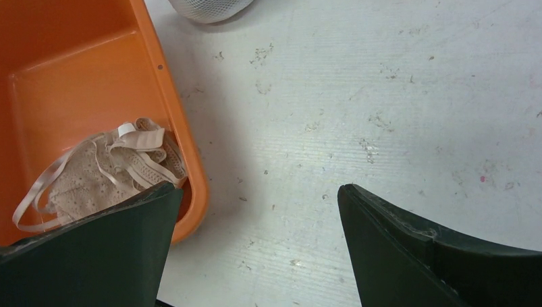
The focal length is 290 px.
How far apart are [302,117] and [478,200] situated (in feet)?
0.639

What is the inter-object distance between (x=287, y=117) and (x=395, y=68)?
0.131m

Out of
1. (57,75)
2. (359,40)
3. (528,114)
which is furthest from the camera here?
(57,75)

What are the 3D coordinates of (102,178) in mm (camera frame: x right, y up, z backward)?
(-204, -30, -349)

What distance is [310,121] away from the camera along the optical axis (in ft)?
1.147

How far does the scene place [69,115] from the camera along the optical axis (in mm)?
424

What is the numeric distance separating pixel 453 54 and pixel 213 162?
11.94 inches

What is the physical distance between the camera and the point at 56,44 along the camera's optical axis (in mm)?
427

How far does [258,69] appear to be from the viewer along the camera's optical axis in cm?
39.0

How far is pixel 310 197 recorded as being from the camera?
0.335 m

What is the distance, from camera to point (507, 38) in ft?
0.928

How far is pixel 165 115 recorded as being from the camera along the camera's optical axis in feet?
1.337

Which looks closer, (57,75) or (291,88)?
(291,88)

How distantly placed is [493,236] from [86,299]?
0.313 m

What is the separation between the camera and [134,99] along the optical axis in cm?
41.8

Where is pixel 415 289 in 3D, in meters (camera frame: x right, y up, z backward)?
(0.037, -0.035, -0.076)

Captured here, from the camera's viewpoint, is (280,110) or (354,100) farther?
(280,110)

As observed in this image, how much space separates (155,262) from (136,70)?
387 millimetres

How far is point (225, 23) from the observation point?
1.397 feet

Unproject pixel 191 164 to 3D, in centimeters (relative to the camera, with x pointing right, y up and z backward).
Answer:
(-7.5, -1.0, -27.6)

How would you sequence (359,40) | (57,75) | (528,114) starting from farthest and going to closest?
(57,75) > (359,40) > (528,114)

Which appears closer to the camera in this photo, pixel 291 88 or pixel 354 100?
pixel 354 100

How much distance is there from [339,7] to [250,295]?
364mm
